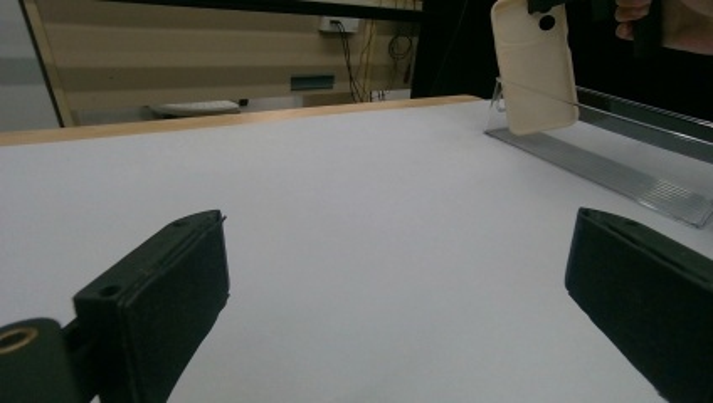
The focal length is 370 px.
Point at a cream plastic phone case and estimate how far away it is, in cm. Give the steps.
Position in the image: (530, 36)
Endpoints: (499, 68), (571, 59)
Size in pixels = sqrt((571 - 499)**2 + (68 - 59)**2) = 73 px
True size ~ 8.7 cm
Depth = focal length * true size / size in pixels = 370 * 8.7 / 73 = 44.1 cm
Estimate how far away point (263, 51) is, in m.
1.412
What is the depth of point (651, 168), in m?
0.438
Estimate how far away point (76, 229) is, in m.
0.232
